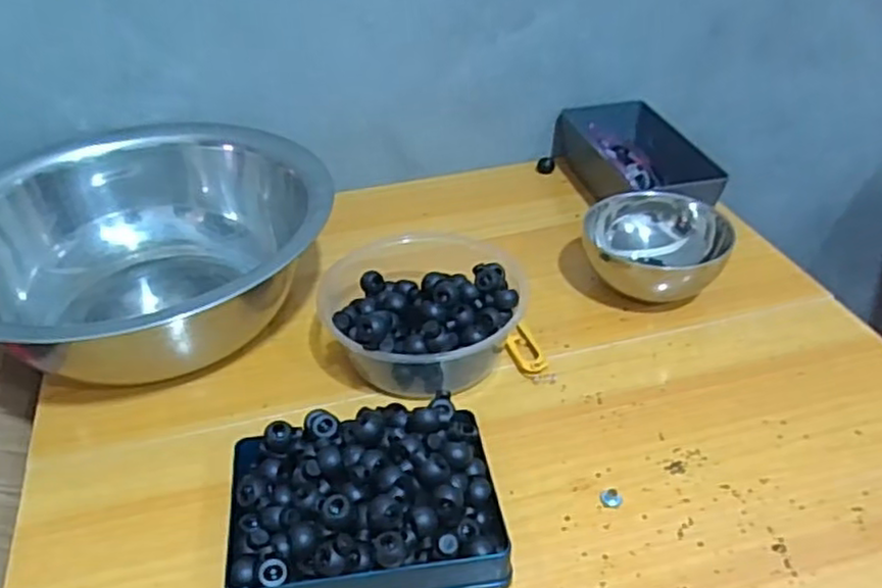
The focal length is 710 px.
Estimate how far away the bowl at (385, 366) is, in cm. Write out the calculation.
Edges: (315, 309), (526, 309)
Actual size ≈ 15.1 cm
Apparent size = 526 − 315 = 211 px
Depth = focal length × actual size / apparent size = 710 × 15.1 / 211 = 50.8 cm
